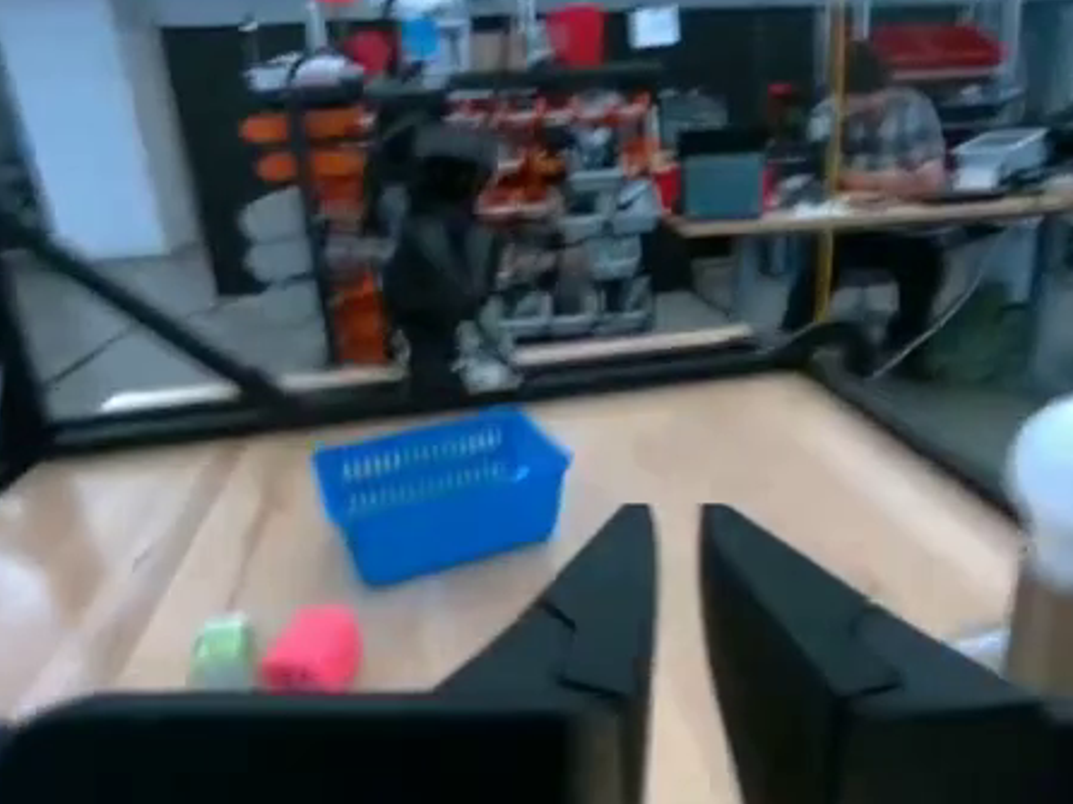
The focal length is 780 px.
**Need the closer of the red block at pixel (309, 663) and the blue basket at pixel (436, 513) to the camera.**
The red block.

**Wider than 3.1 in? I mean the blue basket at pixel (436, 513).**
Yes.

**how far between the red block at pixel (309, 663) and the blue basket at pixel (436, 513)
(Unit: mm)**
126 mm.

